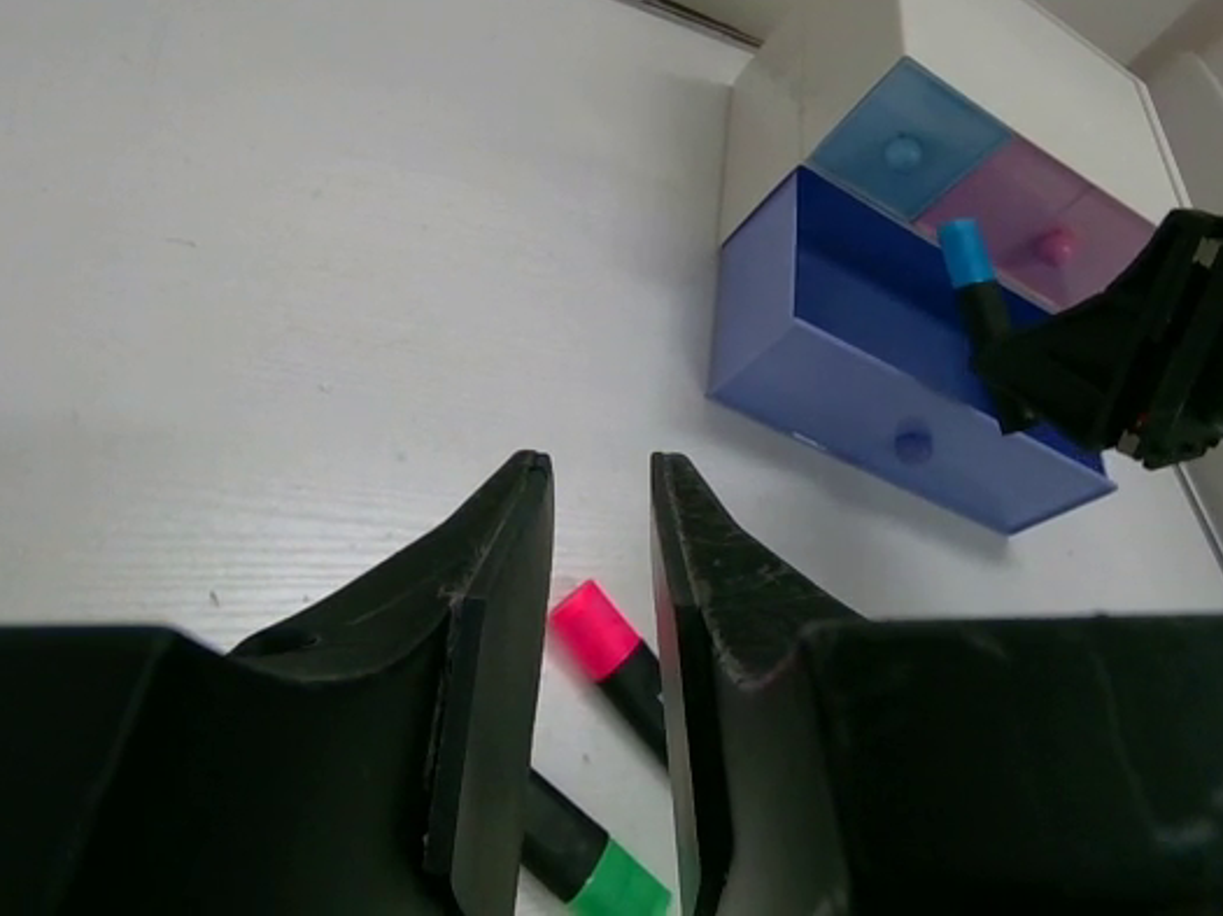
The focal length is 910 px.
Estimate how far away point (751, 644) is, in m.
0.070
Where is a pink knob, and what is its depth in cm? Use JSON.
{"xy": [1056, 245], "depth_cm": 50.5}
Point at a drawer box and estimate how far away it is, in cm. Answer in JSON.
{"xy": [839, 350], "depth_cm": 43.2}
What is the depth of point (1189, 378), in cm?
33.0
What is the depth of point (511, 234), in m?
0.462
